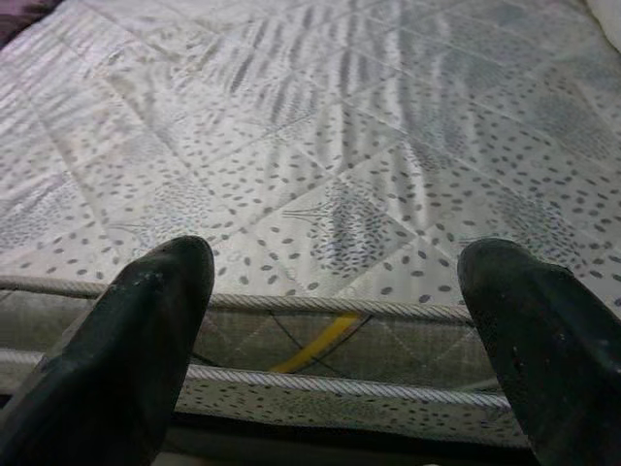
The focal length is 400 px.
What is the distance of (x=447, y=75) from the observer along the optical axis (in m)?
0.480

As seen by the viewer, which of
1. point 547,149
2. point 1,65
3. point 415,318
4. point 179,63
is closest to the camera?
point 415,318

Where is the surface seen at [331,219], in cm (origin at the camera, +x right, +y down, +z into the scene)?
(1.4, -1.2, 33.4)

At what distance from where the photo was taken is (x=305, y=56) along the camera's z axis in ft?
1.775

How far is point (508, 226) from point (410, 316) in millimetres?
117

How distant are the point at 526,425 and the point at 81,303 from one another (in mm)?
321

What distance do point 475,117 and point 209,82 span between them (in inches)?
13.11

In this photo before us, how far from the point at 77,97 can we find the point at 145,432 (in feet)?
1.909

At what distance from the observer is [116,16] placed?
2.360 ft

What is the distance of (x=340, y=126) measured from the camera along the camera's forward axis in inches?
16.65

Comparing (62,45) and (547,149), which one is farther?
(62,45)

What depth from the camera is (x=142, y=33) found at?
25.66 inches

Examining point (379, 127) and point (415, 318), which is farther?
point (379, 127)

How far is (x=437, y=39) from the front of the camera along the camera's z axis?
21.62 inches

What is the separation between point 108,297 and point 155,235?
0.954 feet

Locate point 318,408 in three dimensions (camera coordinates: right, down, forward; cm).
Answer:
(0.4, 16.0, 36.2)

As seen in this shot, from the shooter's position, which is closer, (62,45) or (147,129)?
(147,129)

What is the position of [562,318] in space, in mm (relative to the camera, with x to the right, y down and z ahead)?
(40, 14, 64)

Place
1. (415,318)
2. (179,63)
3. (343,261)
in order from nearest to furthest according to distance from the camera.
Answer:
(415,318) < (343,261) < (179,63)

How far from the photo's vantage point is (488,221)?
0.320 meters

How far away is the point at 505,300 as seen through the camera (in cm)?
7.9

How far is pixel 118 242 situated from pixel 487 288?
0.326m

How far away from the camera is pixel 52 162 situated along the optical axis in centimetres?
42.7
